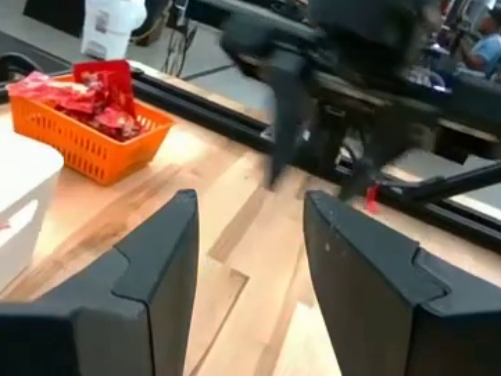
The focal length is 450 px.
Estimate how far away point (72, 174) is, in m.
0.452
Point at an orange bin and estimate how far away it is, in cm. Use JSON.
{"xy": [104, 158], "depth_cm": 43.1}
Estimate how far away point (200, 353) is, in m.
0.297
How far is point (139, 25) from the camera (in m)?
3.988
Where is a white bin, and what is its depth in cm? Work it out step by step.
Pixel: (114, 0)
Edges: (85, 16), (142, 23)
Apparent span = √((142 - 85)² + (23 - 16)²) = 57 px
True span ≈ 46.9 cm
Depth = focal length · true span / apparent span = 450 · 46.9 / 57 = 370.3 cm
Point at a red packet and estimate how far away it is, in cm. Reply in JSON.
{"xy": [114, 70], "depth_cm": 51.3}
